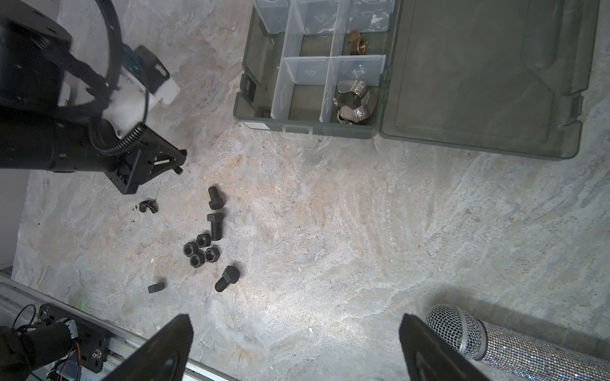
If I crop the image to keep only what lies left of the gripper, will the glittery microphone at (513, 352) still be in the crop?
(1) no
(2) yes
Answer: (1)
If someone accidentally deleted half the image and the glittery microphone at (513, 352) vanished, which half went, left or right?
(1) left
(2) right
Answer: (2)
